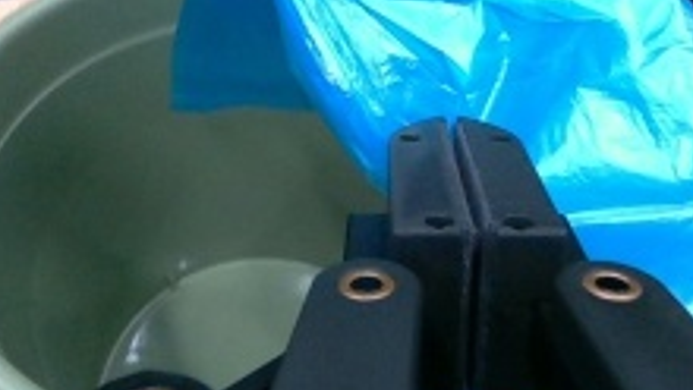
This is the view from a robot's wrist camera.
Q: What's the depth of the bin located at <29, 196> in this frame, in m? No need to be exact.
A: Around 0.25 m.
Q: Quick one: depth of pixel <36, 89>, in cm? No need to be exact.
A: Around 24 cm.
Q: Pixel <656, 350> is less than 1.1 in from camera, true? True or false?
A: False.
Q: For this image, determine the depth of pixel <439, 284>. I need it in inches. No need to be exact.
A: Around 3 in.
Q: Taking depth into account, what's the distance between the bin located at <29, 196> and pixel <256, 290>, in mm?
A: Around 156 mm.
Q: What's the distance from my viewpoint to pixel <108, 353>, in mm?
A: Around 340 mm.
